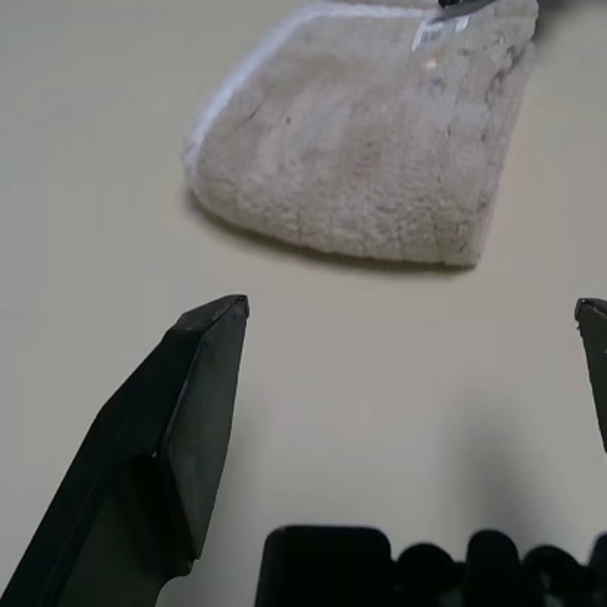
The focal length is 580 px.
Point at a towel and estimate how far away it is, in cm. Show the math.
Location: (353, 141)
Edge pixels: (211, 98), (511, 128)
Size in pixels = √((511 - 211)² + (128 - 98)²) = 301 px
True size ≈ 12.5 cm
Distance from the camera = focal length · true size / size in pixels = 580 · 12.5 / 301 = 24.1 cm
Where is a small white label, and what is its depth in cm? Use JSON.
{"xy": [433, 30], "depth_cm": 27.2}
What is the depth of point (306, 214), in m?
0.217
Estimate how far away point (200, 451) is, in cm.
8.7
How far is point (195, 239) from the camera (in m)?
0.239
